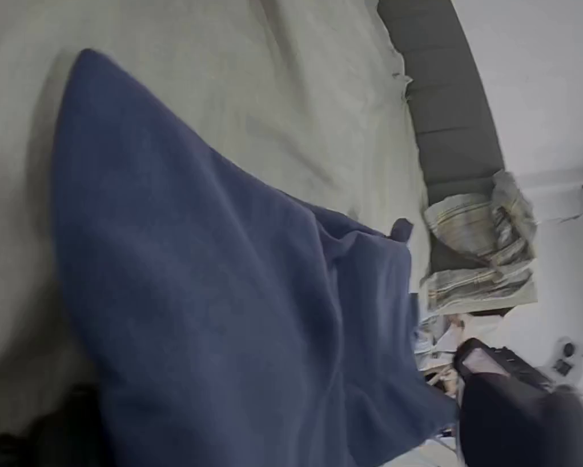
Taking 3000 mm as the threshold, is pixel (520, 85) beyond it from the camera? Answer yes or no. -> no
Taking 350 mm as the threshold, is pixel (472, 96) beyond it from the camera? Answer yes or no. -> yes
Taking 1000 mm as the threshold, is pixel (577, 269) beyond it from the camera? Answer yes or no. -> yes
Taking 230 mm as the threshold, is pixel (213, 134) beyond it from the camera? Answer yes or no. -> no
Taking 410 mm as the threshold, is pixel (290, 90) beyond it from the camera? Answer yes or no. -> no
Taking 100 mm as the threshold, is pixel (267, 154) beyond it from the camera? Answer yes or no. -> yes
